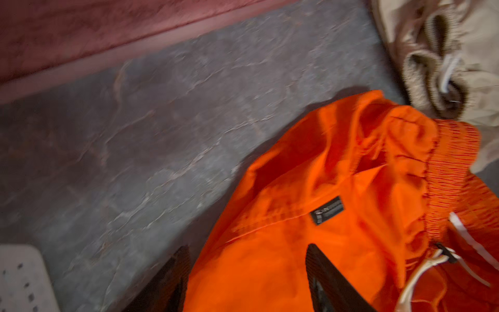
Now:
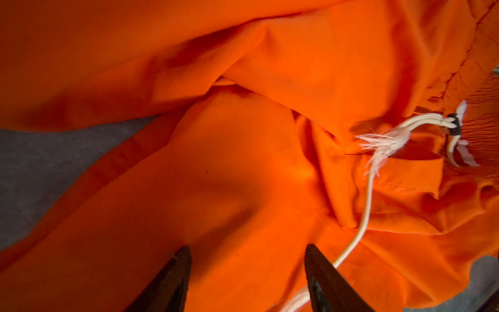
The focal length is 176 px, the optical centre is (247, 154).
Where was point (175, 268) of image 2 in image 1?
on the gripper
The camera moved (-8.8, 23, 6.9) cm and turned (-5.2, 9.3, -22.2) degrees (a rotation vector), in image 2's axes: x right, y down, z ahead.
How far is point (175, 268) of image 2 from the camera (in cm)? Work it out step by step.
Same point in image 1: it moves with the camera, so can't triangulate
Depth ≈ 7.7 cm
